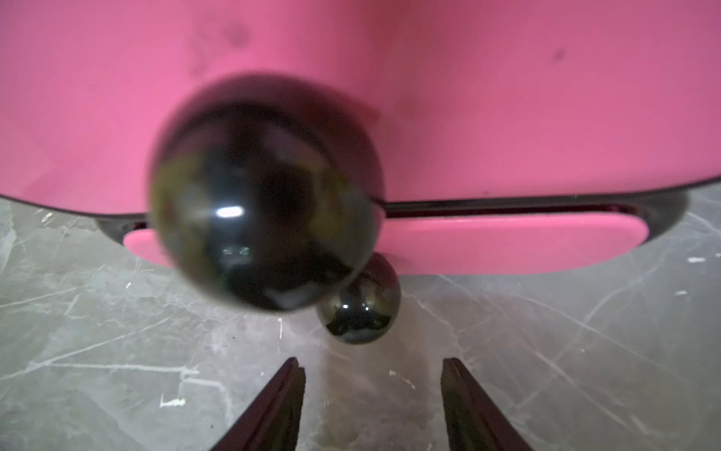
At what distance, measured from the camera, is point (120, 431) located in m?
0.115

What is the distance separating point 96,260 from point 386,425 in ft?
0.619

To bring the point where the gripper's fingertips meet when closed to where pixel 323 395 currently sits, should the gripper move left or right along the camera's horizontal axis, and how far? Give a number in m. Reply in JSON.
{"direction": "left", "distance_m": 0.020}

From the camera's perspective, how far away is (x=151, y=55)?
4.1 cm

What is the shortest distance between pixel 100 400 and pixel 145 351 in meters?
0.026

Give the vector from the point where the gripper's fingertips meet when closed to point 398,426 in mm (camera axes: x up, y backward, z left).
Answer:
(-24, -7, -12)

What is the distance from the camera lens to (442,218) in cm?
7.1

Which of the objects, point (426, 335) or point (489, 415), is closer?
point (489, 415)

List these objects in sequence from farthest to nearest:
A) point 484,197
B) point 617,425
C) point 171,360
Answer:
point 171,360, point 617,425, point 484,197

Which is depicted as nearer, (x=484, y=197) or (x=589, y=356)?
(x=484, y=197)

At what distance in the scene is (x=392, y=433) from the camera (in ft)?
0.333

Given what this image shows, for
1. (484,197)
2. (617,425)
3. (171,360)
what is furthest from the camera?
(171,360)

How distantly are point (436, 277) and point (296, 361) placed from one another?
71 mm

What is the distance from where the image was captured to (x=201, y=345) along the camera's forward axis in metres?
0.125

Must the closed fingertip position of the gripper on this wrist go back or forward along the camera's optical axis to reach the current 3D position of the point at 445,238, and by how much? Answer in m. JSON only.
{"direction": "back", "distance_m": 0.018}

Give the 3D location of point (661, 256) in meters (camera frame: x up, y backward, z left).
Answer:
(-0.012, -0.113, -0.131)

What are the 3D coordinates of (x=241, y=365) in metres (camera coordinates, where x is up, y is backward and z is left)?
(-0.061, -0.119, 0.060)

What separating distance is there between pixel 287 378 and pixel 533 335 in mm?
100

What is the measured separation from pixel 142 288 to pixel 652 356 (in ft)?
0.800

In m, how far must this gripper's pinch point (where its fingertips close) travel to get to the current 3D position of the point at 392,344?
0.022

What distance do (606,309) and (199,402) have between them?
18.4 centimetres

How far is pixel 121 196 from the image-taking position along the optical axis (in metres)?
0.069

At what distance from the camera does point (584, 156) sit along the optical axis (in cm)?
5.2

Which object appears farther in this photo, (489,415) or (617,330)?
(617,330)

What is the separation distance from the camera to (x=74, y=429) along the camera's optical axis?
0.118 m

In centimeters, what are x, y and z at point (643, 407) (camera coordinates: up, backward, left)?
(-6.3, -9.4, -10.3)

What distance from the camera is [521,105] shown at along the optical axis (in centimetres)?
4.5
